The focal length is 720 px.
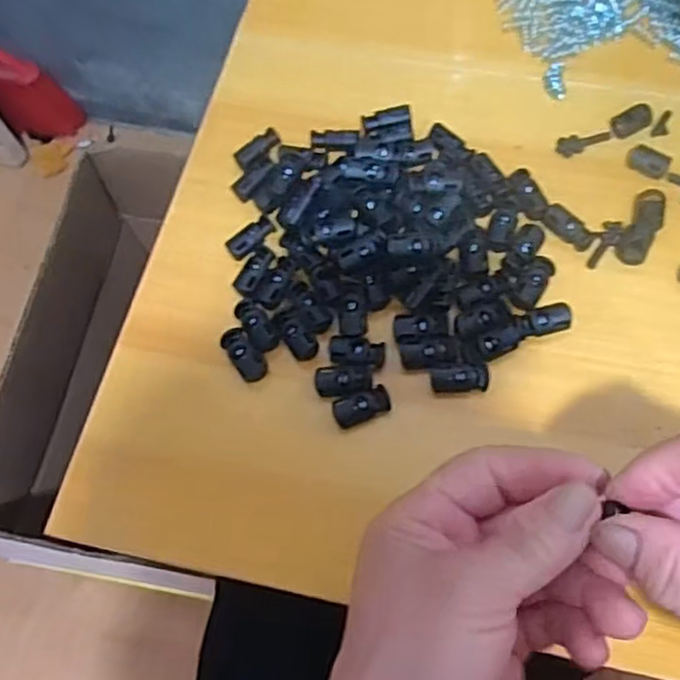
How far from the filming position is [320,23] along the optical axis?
44.5 cm

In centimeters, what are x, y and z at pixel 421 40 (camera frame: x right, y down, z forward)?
(4.8, -17.4, 43.1)

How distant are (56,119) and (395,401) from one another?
37.04 inches

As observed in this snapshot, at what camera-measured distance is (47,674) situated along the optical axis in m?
0.775

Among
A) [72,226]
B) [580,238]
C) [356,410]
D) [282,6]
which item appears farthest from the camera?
[72,226]

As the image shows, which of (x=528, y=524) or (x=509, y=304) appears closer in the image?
(x=528, y=524)

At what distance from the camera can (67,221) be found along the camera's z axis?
67.6 centimetres

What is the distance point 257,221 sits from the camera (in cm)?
37.8

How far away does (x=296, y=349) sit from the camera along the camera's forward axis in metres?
0.345

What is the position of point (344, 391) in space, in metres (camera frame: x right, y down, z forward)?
(0.002, 0.024, 0.334)

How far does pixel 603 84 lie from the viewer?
15.76 inches

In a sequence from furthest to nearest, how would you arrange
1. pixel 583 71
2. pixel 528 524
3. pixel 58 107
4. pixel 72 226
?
pixel 58 107
pixel 72 226
pixel 583 71
pixel 528 524

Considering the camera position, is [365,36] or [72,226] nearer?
[365,36]

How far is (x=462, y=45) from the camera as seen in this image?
0.425 m

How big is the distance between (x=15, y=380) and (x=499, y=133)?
1.463ft

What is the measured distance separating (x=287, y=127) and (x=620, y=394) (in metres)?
0.225

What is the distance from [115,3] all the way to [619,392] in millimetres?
823

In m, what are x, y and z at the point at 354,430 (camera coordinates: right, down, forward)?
(0.007, 0.042, 0.333)

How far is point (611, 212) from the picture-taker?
0.368m

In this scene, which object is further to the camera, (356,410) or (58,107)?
(58,107)

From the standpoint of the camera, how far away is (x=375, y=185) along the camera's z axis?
37.0 centimetres

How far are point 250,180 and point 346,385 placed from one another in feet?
0.421

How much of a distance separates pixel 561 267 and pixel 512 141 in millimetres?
81
